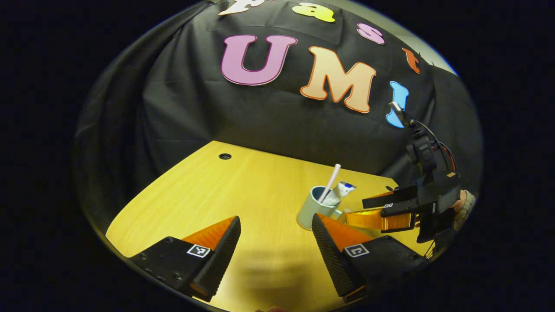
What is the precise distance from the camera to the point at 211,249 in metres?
0.071

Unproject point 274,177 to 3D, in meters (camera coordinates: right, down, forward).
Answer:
(-0.014, 0.073, 0.530)

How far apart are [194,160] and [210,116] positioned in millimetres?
262

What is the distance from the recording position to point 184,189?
35.2 centimetres

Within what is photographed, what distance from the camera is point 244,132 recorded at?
2.099ft

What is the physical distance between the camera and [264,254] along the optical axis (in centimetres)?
23.4

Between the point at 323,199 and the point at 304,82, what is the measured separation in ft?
1.680

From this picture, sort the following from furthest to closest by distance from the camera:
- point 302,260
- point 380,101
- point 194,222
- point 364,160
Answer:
1. point 364,160
2. point 380,101
3. point 194,222
4. point 302,260

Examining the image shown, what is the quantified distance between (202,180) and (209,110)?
0.390m

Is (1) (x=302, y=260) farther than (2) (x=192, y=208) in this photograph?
No

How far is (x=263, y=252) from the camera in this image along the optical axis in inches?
9.42

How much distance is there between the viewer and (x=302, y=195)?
0.459 meters

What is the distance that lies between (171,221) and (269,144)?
55.3 centimetres

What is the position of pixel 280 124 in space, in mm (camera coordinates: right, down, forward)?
(13, -188, 606)

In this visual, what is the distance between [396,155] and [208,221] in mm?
1000

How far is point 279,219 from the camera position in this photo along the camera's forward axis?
340 mm

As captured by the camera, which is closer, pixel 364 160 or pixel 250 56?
pixel 250 56

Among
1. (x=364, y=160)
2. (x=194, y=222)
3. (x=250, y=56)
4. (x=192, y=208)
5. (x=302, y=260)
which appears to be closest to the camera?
(x=302, y=260)

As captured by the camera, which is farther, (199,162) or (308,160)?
(308,160)

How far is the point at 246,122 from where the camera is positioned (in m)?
0.609

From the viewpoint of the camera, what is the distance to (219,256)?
7.0cm

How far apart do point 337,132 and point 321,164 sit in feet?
0.692

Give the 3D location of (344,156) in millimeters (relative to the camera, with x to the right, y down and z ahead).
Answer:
(352, -25, 674)
